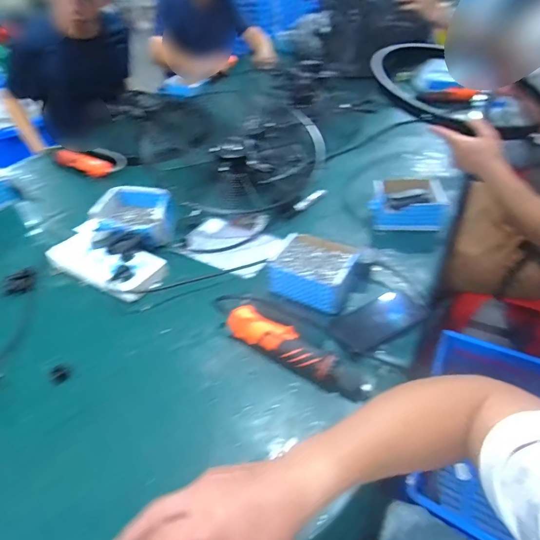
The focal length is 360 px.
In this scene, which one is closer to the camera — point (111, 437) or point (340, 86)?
point (111, 437)

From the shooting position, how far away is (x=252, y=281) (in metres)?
0.701

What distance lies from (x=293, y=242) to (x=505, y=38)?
2.025 metres

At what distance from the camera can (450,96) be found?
1.511 meters

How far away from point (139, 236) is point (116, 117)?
93.5 cm

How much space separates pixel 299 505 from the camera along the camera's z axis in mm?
266

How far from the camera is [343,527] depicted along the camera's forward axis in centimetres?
42.2

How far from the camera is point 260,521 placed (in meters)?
0.254

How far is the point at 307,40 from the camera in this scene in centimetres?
203.8

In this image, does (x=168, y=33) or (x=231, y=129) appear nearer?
(x=231, y=129)

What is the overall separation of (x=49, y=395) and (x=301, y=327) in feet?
1.345

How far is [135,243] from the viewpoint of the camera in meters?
0.752

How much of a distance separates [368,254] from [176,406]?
46.5 centimetres

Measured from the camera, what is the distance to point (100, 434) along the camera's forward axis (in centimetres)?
51.9

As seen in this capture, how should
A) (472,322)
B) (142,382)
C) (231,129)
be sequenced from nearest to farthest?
(142,382) < (231,129) < (472,322)

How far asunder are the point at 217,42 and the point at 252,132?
1.508 metres

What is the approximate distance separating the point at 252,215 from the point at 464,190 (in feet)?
2.007

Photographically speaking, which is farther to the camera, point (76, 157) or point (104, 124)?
point (104, 124)

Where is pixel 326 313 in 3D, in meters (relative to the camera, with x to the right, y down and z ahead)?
(0.102, 0.078, 0.636)

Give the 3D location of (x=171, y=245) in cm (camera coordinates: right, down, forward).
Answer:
(-21.6, -5.3, 78.2)

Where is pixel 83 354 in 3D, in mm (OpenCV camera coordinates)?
(-320, 144, 608)

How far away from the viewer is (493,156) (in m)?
0.768

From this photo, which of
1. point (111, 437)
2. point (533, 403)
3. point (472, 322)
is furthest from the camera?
point (472, 322)
